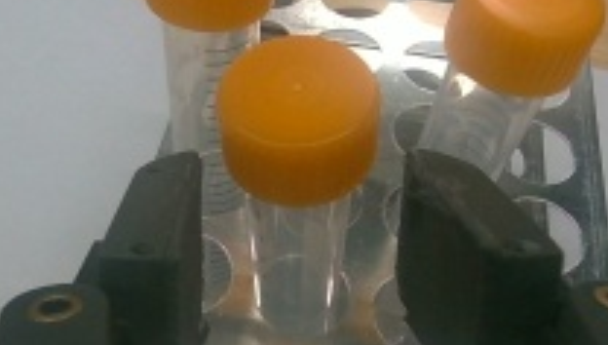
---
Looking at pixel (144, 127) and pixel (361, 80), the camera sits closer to pixel (361, 80).
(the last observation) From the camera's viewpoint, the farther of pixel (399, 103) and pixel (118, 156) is pixel (118, 156).
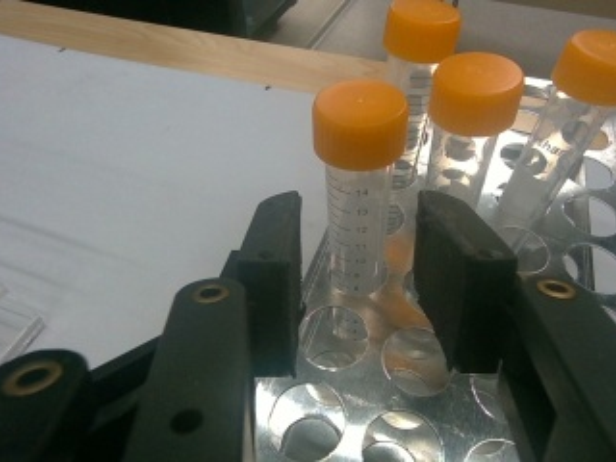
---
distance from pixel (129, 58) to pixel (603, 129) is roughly 40 centimetres
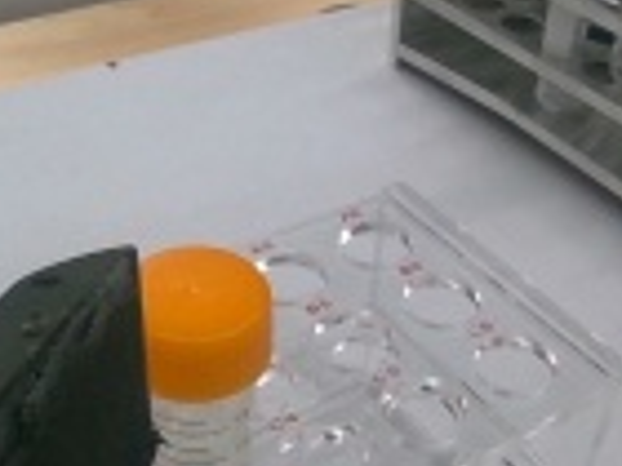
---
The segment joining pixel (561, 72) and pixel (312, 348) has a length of 20 centimetres.
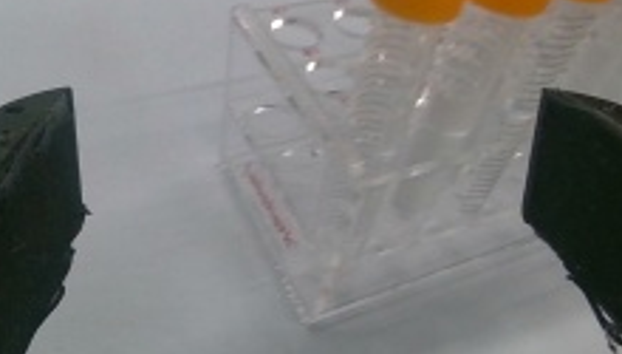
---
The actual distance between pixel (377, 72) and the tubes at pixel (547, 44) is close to 5 centimetres.
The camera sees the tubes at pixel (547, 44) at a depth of 16 centimetres.
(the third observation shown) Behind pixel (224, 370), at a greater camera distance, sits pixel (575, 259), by 21 centimetres.
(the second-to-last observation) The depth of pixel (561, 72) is 36 centimetres.
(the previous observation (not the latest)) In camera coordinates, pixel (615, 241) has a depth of 35 centimetres.
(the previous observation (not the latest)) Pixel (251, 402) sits 14 centimetres from the camera.
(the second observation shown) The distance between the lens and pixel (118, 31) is 44 centimetres.
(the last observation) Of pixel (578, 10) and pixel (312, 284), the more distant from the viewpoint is pixel (312, 284).
